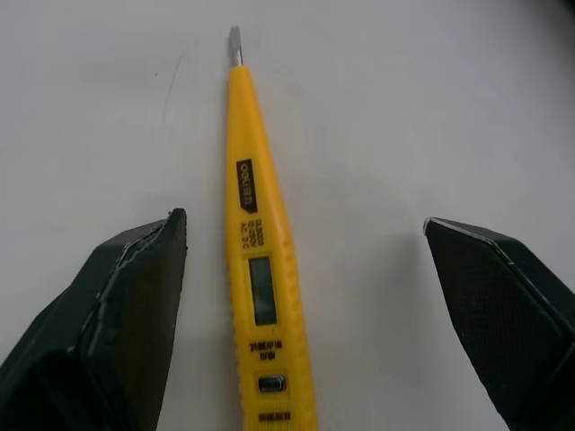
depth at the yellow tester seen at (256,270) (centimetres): 9.3
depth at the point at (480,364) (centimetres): 7.5
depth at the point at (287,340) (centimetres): 8.8
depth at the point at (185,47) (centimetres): 11.5
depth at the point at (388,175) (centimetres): 11.1
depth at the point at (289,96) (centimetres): 11.3
